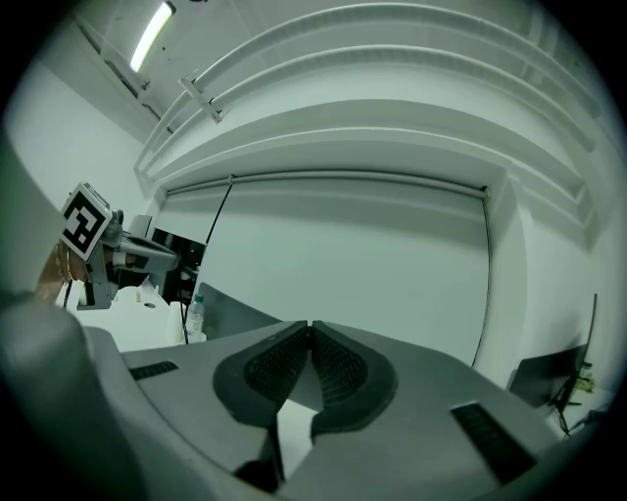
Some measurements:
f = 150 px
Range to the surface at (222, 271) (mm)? 873 millimeters.
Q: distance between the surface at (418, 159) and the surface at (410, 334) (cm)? Best guess: 78.6 centimeters.
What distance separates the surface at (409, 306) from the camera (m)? I'd estimate 0.526 meters.
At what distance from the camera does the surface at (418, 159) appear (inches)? Roughly 21.8 inches.
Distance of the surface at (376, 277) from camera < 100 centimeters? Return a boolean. true
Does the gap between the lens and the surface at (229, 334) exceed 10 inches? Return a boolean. true
